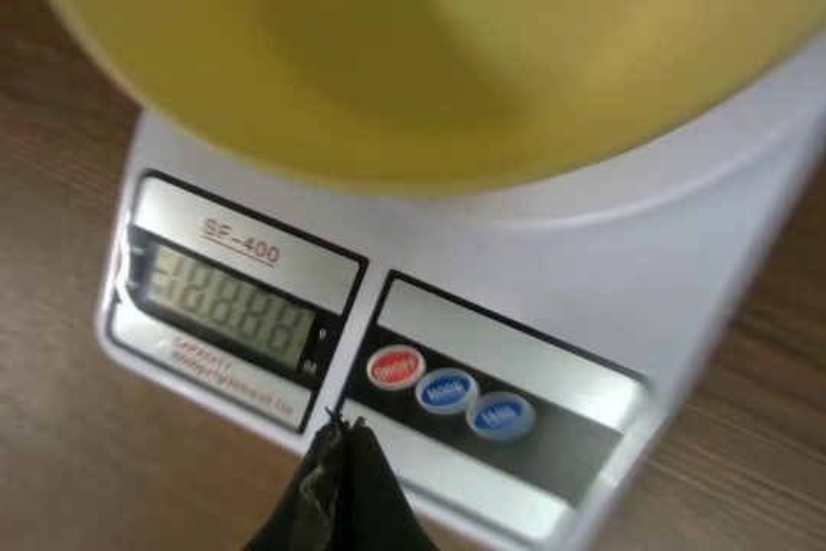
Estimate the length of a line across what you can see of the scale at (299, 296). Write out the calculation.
Actual span ~ 17.9 cm
Opposite edges: (118, 362), (749, 280)
Span in the image = sqrt((749 - 118)**2 + (362 - 280)**2) = 636 px
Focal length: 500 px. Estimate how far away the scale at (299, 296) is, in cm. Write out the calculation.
Depth = focal length * actual span / span in the image = 500 * 17.9 / 636 = 14.1 cm
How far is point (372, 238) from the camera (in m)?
0.125
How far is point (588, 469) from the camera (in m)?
0.123
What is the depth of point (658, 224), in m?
0.110
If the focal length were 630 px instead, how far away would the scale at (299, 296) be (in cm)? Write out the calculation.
Depth = focal length * actual span / span in the image = 630 * 17.9 / 636 = 17.7 cm
